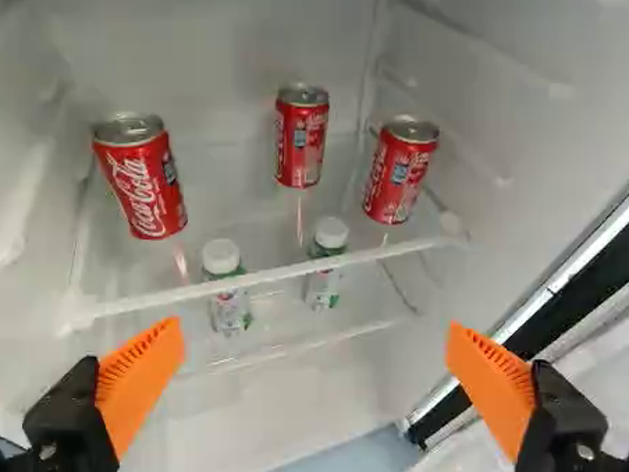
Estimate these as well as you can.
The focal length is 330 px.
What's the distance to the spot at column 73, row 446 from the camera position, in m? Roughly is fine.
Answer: 0.10
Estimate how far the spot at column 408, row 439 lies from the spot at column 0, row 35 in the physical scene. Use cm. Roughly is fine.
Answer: 73
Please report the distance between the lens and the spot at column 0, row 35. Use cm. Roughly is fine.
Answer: 24
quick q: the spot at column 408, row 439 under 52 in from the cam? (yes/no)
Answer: Yes
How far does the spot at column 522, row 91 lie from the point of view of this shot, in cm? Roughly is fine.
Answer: 29
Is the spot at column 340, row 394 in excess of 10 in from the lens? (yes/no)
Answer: Yes
